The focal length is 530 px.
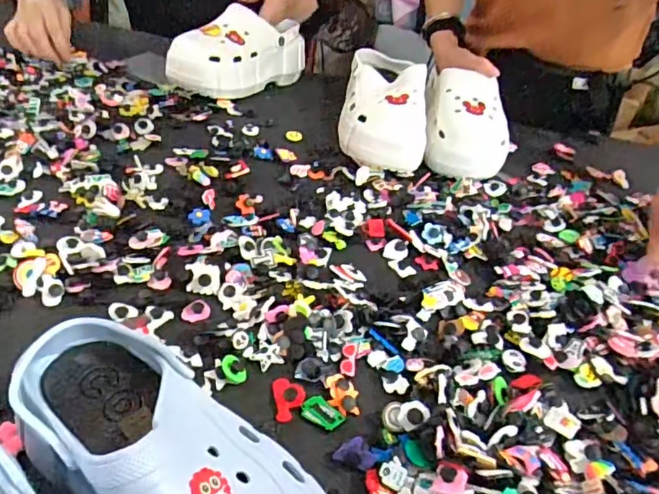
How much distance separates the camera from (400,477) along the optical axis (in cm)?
37.5

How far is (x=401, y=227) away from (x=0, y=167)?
0.457 m

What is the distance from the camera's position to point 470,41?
836 mm

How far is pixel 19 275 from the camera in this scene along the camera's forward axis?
46.6cm

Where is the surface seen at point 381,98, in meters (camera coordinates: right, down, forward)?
(0.070, -0.199, 0.717)

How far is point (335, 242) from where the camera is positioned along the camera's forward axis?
57.9cm

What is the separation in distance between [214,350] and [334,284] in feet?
0.421

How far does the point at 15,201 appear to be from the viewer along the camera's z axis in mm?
556

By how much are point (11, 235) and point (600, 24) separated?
0.802 meters

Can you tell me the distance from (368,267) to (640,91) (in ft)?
6.678

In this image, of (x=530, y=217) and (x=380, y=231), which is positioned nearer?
(x=380, y=231)

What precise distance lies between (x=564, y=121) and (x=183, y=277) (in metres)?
0.690

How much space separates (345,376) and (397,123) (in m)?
0.388

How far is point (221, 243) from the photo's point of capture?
548mm

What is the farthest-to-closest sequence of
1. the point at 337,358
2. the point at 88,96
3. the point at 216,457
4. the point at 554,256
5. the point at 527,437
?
1. the point at 88,96
2. the point at 554,256
3. the point at 337,358
4. the point at 527,437
5. the point at 216,457

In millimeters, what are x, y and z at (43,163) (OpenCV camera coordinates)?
(-333, -97, 606)

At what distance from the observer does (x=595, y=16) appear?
75.7 centimetres

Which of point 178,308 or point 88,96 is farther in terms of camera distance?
point 88,96

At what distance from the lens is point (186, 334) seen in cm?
45.4

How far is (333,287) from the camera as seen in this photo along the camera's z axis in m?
0.498

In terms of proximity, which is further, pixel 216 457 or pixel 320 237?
pixel 320 237

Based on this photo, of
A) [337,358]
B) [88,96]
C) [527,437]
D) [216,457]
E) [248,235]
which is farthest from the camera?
[88,96]

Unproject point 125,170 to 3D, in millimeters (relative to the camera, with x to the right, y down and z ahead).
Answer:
(-243, -91, 623)
